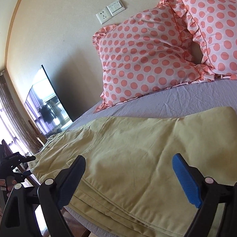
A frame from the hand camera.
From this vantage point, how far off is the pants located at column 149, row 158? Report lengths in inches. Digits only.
6.5
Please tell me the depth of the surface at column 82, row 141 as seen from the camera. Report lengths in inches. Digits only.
13.5
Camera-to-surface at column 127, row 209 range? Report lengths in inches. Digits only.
4.3
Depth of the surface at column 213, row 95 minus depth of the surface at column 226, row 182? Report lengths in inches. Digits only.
6.1
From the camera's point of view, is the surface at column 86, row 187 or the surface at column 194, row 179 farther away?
surface at column 86, row 187
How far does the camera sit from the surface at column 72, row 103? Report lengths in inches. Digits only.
42.7
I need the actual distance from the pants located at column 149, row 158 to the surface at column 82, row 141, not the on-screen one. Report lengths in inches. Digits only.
9.2
